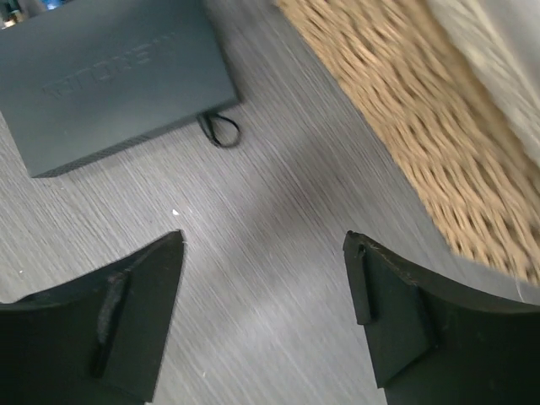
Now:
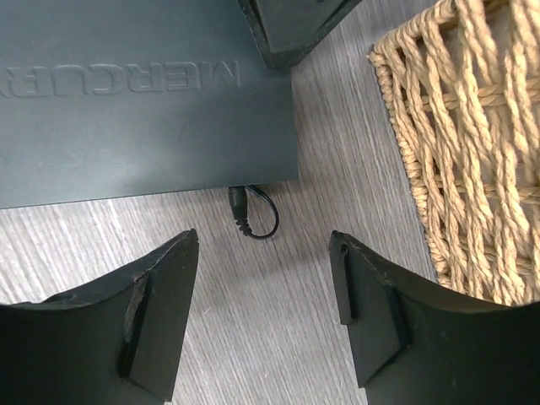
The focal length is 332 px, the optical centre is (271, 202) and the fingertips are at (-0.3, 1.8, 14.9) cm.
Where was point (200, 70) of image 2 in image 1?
[155, 46]
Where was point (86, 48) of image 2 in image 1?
[89, 56]
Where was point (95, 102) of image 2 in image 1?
[102, 85]
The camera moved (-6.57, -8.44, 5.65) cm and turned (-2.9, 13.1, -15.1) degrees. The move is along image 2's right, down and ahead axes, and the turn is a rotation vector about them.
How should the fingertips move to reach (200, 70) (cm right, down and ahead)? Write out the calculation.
Match in image 1: (155, 46)
Lens distortion: small
Without the rotation = (155, 46) rotated by (2.9, -13.1, 15.1) degrees = (112, -31)
Parallax in y = -31 − 70 = -101 px
Pixels from centre = -31 − 202 = -233 px
Depth = (focal length × move down − pixels from centre × move ahead) / parallax = (332 × (-8.44) − (-233) × 5.65) / (-101) = (-2802.08 − (-1316.45)) / (-101) = -1485.63 / (-101) = 14.7 cm
Right of the camera = (x − centre x) × depth / focal length = (200 − 271) × 14.7 / 332 = -3.1 cm
Down from the camera = (y − centre y) × depth / focal length = (70 − 202) × 14.7 / 332 = -5.8 cm
From the fingertips = (right, down, depth) − fingertips = (-3.1, -5.8, 14.7) − (-0.3, 1.8, 14.9) = (-2.8, -7.6, -0.2) cm
Would the fingertips close on that exact spot? no
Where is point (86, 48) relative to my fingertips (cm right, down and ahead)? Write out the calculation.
Match in image 1: (89, 56)
Lens distortion: small
Without the rotation = (89, 56) rotated by (2.9, -13.1, 15.1) degrees = (27, -52)
Parallax in y = -52 − 48 = -100 px
Pixels from centre = -52 − 202 = -254 px
Depth = (focal length × move down − pixels from centre × move ahead) / parallax = (332 × (-8.44) − (-254) × 5.65) / (-100) = (-2802.08 − (-1435.1)) / (-100) = -1366.98 / (-100) = 13.7 cm
Right of the camera ≈ -7.8 cm
Down from the camera ≈ -6.4 cm
From the fingertips = (right, down, depth) − fingertips = (-7.8, -6.4, 13.7) − (-0.3, 1.8, 14.9) = (-7.5, -8.2, -1.2) cm
Would the fingertips close on that exact spot? no
